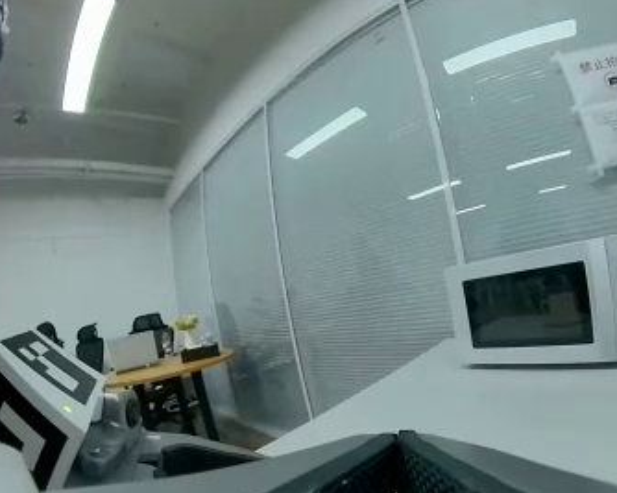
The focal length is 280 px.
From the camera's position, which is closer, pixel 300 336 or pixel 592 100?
pixel 592 100

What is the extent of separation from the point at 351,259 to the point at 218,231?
1494mm

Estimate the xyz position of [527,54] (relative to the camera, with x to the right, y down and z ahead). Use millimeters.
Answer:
(719, -756, 745)

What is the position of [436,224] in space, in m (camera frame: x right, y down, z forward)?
(0.485, -0.098, 1.010)

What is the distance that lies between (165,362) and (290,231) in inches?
53.69

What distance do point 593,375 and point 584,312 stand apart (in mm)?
120

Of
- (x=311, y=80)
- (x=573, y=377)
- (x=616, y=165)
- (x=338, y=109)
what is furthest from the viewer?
(x=311, y=80)

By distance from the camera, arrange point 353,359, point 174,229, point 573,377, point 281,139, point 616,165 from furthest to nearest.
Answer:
point 174,229 > point 281,139 > point 353,359 > point 616,165 > point 573,377

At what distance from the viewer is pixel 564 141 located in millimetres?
658

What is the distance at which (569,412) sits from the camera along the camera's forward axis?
0.23m

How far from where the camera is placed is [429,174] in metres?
1.04

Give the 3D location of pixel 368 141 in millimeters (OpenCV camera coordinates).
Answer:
(259, -497, 1285)

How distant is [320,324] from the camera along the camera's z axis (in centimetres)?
151.9

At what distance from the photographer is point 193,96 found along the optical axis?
3149 millimetres

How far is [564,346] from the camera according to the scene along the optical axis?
0.36 metres

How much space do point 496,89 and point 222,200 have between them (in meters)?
2.10

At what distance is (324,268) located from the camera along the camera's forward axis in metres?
1.50

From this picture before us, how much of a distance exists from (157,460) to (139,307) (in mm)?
3808

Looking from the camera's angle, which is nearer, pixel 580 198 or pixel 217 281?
pixel 580 198

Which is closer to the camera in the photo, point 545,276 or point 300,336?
point 545,276

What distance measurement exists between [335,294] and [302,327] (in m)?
0.36

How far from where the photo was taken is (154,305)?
3.42 metres

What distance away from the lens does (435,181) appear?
102.2 cm
